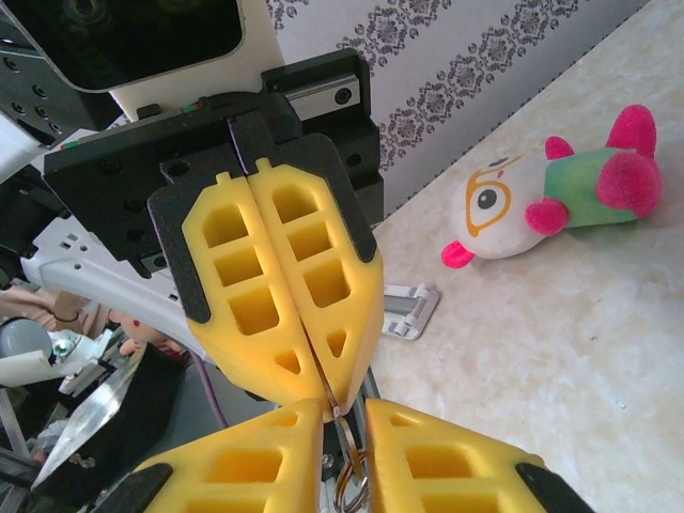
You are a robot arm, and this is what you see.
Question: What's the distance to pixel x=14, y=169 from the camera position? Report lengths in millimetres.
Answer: Around 267 millimetres.

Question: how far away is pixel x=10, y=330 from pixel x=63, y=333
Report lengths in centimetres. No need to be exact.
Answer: Around 45 centimetres.

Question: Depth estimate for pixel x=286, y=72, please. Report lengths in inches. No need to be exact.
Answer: Around 5 inches.

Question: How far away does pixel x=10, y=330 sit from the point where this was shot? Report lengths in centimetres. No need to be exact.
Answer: Around 75 centimetres.

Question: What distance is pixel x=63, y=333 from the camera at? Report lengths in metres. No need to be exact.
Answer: Around 1.15 metres.

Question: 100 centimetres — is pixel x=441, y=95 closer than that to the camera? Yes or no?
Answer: Yes.

